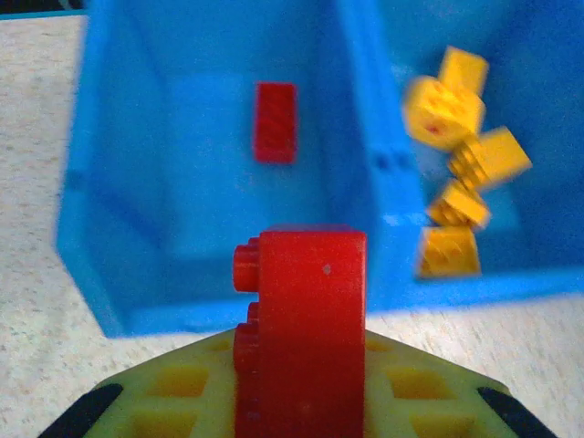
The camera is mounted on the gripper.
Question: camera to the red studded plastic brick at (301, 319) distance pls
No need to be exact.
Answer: Looking through the camera, the red studded plastic brick at (301, 319) is about 6 centimetres away.

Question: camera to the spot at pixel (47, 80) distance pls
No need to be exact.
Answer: Looking through the camera, the spot at pixel (47, 80) is about 31 centimetres away.

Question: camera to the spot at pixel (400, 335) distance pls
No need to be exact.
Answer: Looking through the camera, the spot at pixel (400, 335) is about 25 centimetres away.

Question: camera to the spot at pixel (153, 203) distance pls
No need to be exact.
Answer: Looking through the camera, the spot at pixel (153, 203) is about 25 centimetres away.

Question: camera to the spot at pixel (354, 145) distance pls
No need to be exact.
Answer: Looking through the camera, the spot at pixel (354, 145) is about 20 centimetres away.

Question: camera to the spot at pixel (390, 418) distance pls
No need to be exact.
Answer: Looking through the camera, the spot at pixel (390, 418) is about 5 centimetres away.

